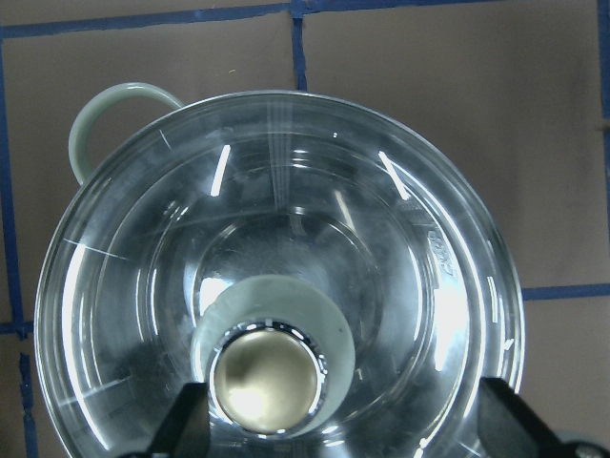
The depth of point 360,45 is 34.6 cm.
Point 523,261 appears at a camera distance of 34.8 cm.
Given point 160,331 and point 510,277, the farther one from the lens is point 160,331.
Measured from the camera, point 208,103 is 21.9 cm away.
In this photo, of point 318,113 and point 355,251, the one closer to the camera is point 318,113.
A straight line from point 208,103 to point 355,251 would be 14.2 cm long.
